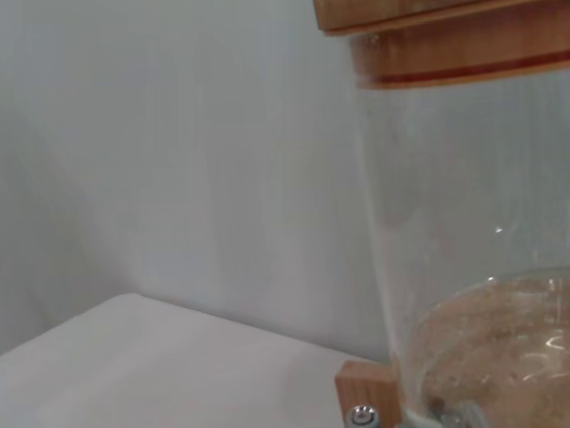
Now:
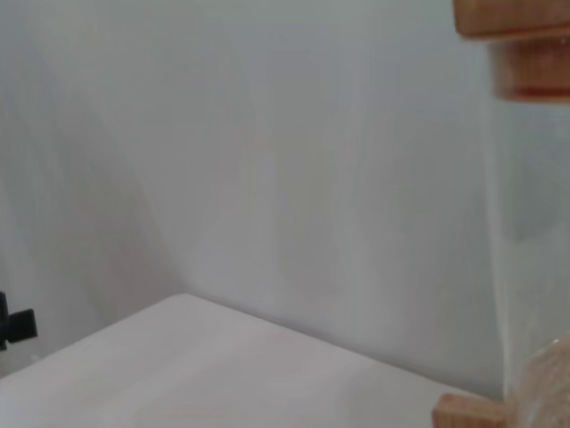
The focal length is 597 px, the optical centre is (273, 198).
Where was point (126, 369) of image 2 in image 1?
[67, 370]
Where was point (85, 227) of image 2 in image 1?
[24, 233]
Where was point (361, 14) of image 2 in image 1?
[275, 12]
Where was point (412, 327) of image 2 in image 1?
[342, 310]
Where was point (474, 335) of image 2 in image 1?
[397, 313]
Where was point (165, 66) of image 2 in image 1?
[93, 68]
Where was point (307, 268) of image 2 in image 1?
[242, 261]
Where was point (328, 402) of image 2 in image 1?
[263, 387]
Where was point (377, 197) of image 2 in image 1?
[302, 187]
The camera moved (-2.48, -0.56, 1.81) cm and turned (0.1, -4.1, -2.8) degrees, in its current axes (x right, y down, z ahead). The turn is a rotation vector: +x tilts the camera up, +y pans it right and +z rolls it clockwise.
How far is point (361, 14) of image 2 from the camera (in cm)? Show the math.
In image 1: (275, 12)
Lens distortion: small
With the camera's turn undone = (275, 12) rotated by (-0.1, 4.1, 2.8) degrees = (327, 14)
Disparity in x = 327 − 361 = -34 px
Pixels from centre = 327 − 273 = 54 px
Depth = (focal length × move right − pixels from centre × move ahead) / disparity = (597 × (-2.48) − 54 × 1.81) / (-34) = (-1480.56 − 97.74) / (-34) = -1578.3 / (-34) = 46.4 cm
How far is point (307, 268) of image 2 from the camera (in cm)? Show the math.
In image 1: (242, 261)
Lens distortion: small
With the camera's turn undone = (242, 261) rotated by (-0.1, 4.1, 2.8) degrees = (282, 261)
Disparity in x = 282 − 307 = -25 px
Pixels from centre = 282 − 273 = 9 px
Depth = (focal length × move right − pixels from centre × move ahead) / disparity = (597 × (-2.48) − 9 × 1.81) / (-25) = (-1480.56 − 16.29) / (-25) = -1496.85 / (-25) = 59.9 cm
